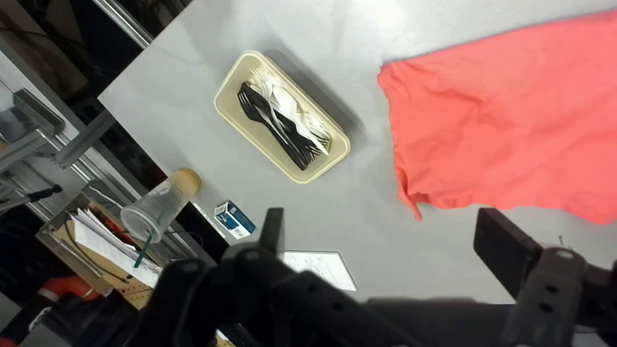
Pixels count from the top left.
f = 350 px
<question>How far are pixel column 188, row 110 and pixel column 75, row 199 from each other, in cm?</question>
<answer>58.7 centimetres.</answer>
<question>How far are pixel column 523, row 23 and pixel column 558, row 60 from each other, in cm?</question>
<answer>5.8 centimetres.</answer>
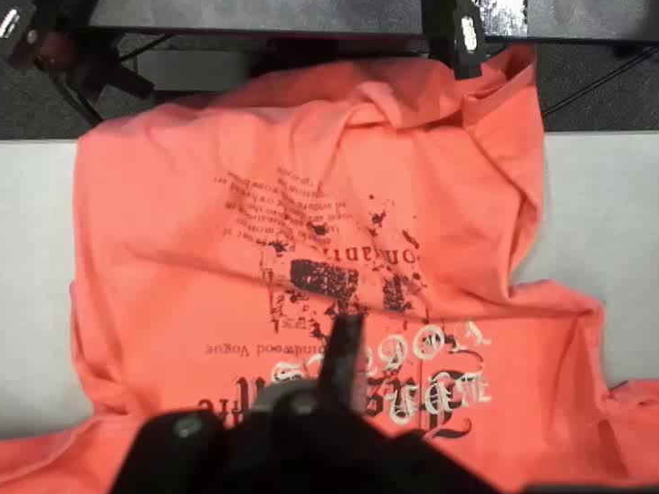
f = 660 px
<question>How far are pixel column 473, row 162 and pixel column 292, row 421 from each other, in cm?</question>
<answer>40.1 centimetres.</answer>
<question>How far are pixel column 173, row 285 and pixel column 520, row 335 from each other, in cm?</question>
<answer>26.2 centimetres.</answer>
